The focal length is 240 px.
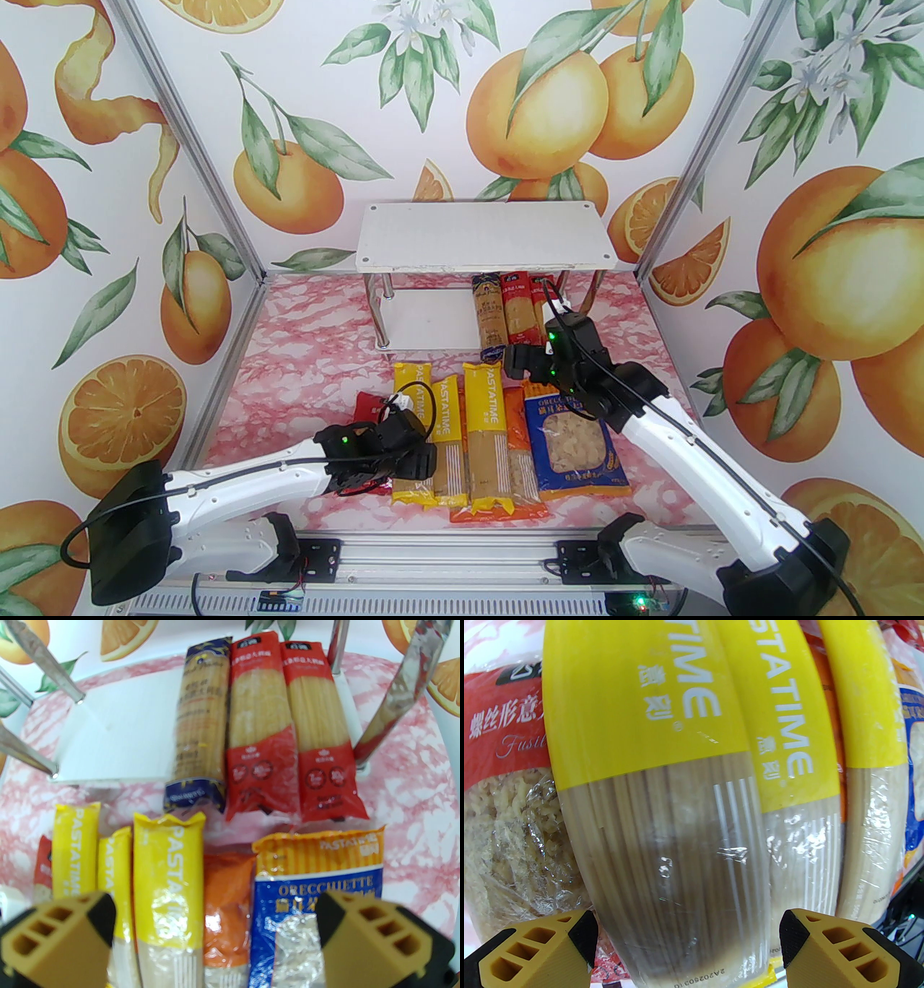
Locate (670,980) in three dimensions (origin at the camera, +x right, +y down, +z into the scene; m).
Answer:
(-0.008, 0.084, 0.093)

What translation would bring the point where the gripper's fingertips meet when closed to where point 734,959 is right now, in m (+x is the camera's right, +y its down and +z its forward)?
(0.029, 0.033, 0.011)

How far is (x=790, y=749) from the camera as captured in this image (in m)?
0.115

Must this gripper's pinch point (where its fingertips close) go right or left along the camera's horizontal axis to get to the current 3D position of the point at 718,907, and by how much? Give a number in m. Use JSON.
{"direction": "right", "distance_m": 0.018}

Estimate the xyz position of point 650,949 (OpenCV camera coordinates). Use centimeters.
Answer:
(-1.6, 6.2, 9.0)

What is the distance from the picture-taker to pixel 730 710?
91mm

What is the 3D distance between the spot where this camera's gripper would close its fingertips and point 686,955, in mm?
23

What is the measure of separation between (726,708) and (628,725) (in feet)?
0.130

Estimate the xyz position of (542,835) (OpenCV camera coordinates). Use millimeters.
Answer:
(-61, 13, 88)

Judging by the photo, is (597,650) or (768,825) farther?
(768,825)

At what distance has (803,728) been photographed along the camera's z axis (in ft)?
0.373

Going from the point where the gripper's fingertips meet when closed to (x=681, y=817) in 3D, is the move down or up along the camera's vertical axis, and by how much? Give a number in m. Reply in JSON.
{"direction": "up", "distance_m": 0.042}

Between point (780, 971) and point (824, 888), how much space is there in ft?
0.385

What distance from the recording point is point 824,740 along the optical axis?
11.6cm

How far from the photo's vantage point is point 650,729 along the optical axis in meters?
0.078

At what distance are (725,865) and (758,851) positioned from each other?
1.8 centimetres

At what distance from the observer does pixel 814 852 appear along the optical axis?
0.125m

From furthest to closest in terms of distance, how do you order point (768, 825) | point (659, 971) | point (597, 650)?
point (768, 825) > point (659, 971) > point (597, 650)

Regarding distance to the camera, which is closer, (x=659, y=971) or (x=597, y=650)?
(x=597, y=650)

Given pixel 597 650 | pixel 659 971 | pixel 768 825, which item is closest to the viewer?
pixel 597 650

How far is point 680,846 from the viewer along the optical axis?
3.46 inches

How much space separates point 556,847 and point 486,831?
38 millimetres

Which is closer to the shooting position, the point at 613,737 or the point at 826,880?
the point at 613,737

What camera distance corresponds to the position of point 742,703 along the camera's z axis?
0.110 meters

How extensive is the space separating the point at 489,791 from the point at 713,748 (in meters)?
0.099

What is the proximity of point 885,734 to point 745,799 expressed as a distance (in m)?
0.111

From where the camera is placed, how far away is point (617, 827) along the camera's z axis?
0.081 m
